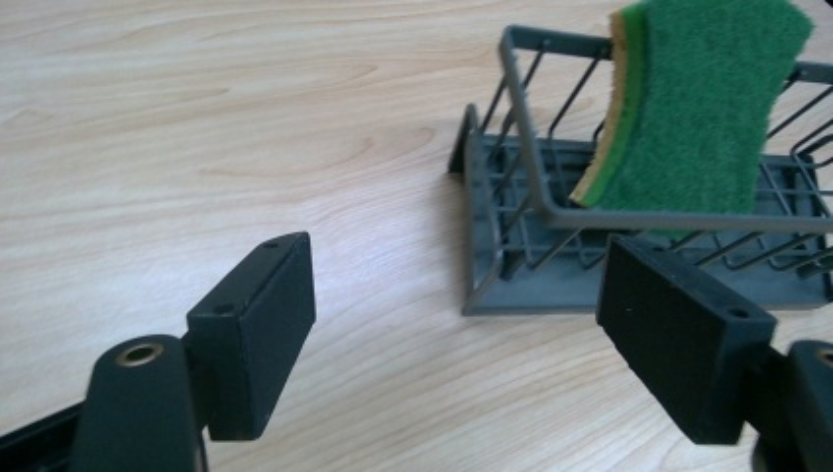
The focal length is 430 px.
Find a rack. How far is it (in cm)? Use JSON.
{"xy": [539, 236], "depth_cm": 21.1}
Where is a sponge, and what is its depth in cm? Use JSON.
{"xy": [704, 52], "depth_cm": 16.9}
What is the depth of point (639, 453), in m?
0.210
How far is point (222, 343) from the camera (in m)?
0.066
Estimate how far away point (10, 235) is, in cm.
20.0
